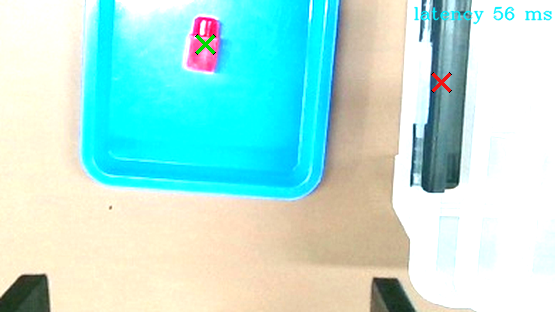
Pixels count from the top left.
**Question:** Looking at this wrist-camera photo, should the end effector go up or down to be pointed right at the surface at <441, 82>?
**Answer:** up

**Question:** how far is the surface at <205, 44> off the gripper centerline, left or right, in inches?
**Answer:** left 1.2

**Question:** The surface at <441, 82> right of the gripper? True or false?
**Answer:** True.

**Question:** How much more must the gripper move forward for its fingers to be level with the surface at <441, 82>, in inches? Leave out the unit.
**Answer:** 11.2

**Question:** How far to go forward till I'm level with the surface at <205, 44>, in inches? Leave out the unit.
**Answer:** 16.6

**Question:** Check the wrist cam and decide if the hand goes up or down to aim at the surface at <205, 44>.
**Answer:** up

